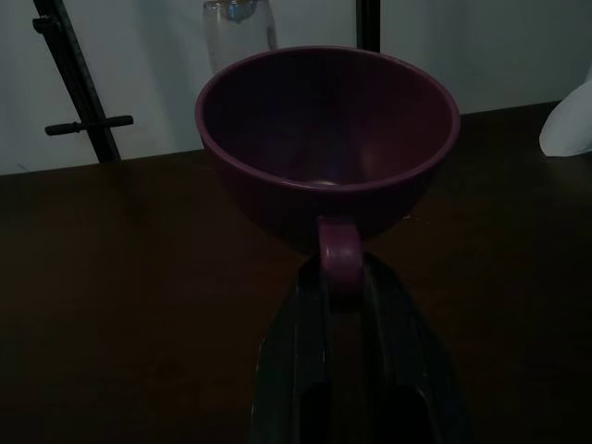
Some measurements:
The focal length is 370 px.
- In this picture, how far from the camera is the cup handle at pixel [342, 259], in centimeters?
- approx. 9.5 centimeters
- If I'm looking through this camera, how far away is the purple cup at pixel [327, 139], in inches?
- approx. 6.7 inches
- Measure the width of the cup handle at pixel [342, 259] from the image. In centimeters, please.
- approx. 1.0 centimeters
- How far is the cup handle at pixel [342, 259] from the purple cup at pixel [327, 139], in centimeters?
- approx. 8.8 centimeters
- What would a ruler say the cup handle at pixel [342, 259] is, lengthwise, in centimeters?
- approx. 2.3 centimeters
